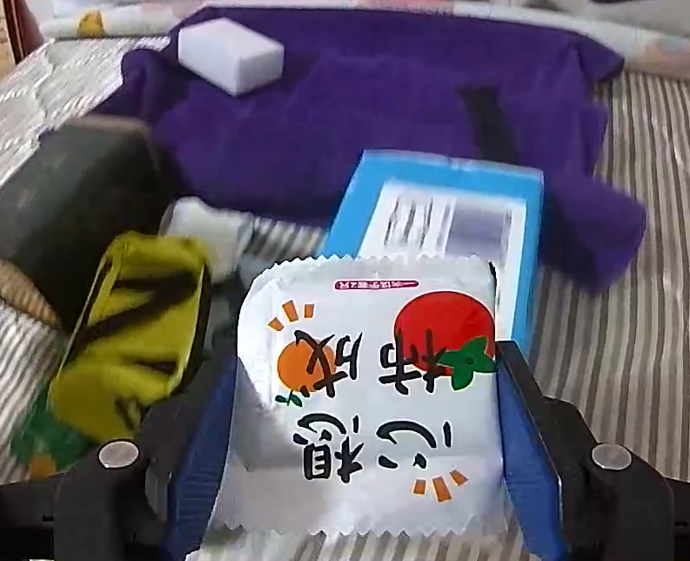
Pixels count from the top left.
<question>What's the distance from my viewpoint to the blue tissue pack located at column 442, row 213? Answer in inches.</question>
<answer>8.7 in</answer>
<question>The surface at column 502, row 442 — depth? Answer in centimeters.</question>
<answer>9.9 cm</answer>
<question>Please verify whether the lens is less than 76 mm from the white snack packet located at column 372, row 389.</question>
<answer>No</answer>
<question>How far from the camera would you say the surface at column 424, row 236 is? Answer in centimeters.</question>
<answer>21.4 cm</answer>
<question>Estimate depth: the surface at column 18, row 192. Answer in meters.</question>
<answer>0.265 m</answer>
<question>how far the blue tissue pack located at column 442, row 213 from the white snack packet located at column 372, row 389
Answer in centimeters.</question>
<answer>13.1 cm</answer>
